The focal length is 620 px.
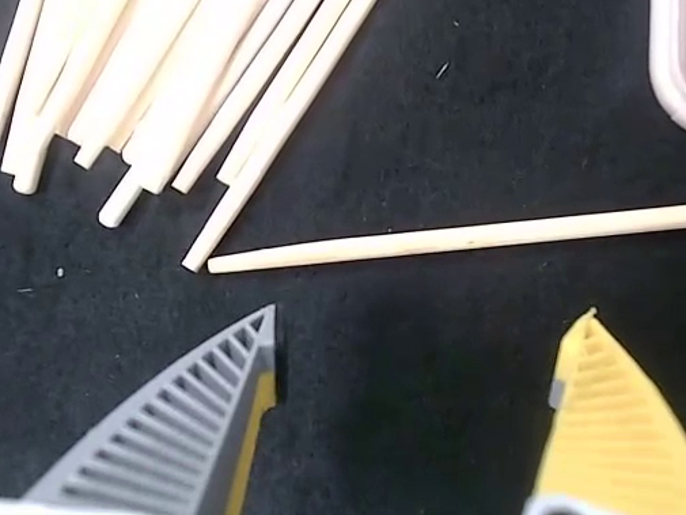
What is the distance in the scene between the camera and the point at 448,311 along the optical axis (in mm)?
158

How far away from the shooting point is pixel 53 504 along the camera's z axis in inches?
3.20

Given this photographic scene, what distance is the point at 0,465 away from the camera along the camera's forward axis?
15.9 cm

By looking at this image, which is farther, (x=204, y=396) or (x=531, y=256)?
(x=531, y=256)

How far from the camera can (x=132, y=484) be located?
0.282 feet

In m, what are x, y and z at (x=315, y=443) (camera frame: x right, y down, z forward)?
(-0.007, 0.046, 0.156)

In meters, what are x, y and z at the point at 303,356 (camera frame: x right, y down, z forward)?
(-0.010, 0.025, 0.159)

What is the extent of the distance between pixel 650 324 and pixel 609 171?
0.039 m

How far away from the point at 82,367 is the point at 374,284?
0.079m

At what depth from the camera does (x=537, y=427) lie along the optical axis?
154mm

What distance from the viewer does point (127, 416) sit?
3.94 inches

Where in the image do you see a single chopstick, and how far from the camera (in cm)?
[478, 237], 15.8 cm

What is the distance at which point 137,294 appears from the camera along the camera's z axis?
0.163 meters

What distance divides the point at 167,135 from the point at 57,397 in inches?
2.93

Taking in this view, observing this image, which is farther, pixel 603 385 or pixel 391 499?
pixel 391 499

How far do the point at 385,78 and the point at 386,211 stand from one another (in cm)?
3.7

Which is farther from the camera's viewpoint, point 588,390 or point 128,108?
point 128,108

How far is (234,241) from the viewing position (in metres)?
0.163
